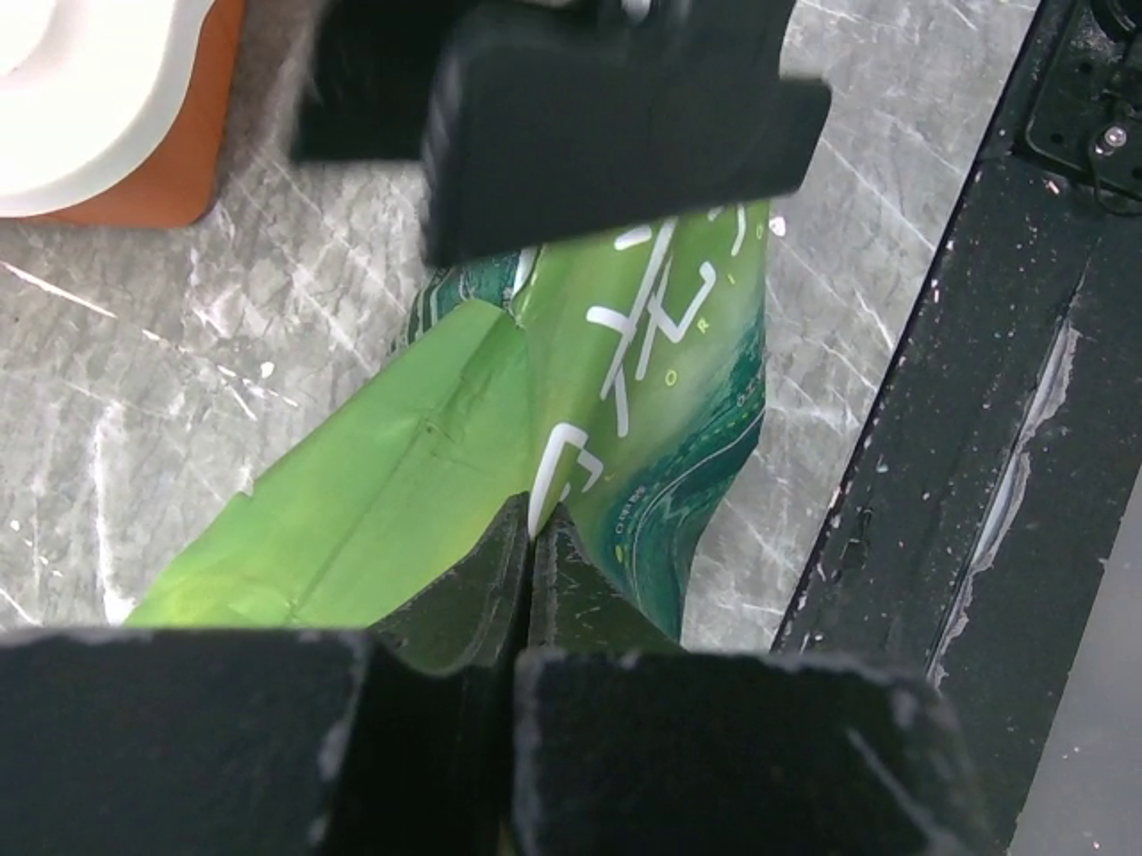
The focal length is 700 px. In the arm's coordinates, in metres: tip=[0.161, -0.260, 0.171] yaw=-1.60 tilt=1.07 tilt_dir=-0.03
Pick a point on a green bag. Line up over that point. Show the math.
Green bag: pixel (446, 464)
Spot straight below the gripper: (552, 539)
Offset right in the picture ≈ -0.025 m
Offset up in the picture ≈ 0.014 m
Picture right, in the arm's axes = (cos(yaw), sin(yaw)) = (cos(-1.60), sin(-1.60)) = (-0.029, -1.000)
Picture up, in the arm's axes = (-sin(yaw), cos(yaw)) = (1.000, -0.029)
Move = offset right × picture right + offset up × picture up = -0.025 × (-0.029, -1.000) + 0.014 × (1.000, -0.029) = (0.015, 0.025) m
Target = tip + move = (0.161, -0.260) + (0.015, 0.025) = (0.176, -0.235) m
Length of the move = √(0.015² + 0.025²) = 0.029 m
Lined up before moving (within 0.02 m)? 0.029 ≥ 0.02, so no
